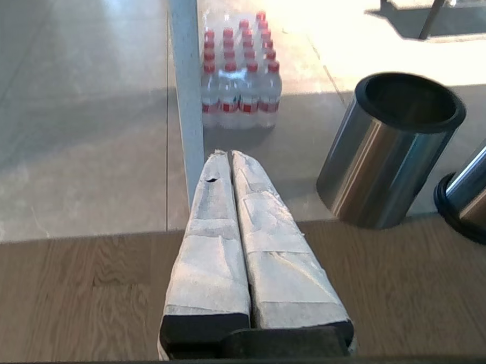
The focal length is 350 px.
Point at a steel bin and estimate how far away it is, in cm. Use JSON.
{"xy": [384, 149], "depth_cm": 70.8}
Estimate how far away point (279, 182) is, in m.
0.992
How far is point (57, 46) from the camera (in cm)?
155.8
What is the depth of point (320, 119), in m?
1.166
